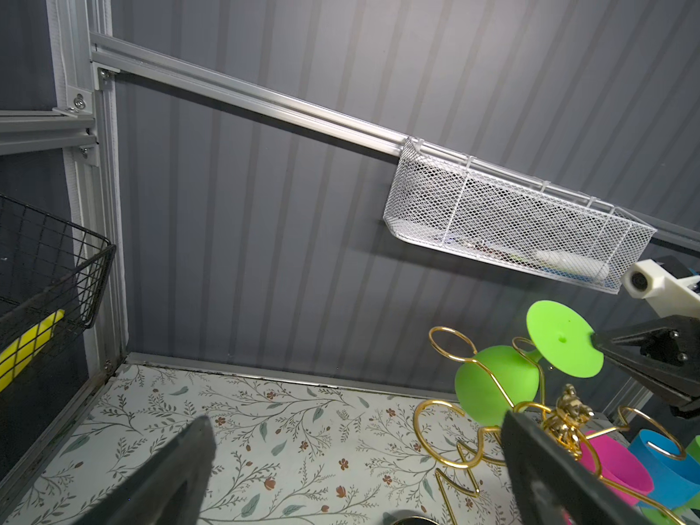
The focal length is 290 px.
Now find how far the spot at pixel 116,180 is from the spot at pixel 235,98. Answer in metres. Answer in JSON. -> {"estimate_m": 0.225}
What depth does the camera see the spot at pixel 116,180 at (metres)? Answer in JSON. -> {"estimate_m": 0.458}
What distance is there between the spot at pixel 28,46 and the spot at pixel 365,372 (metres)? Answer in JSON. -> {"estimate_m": 0.681}
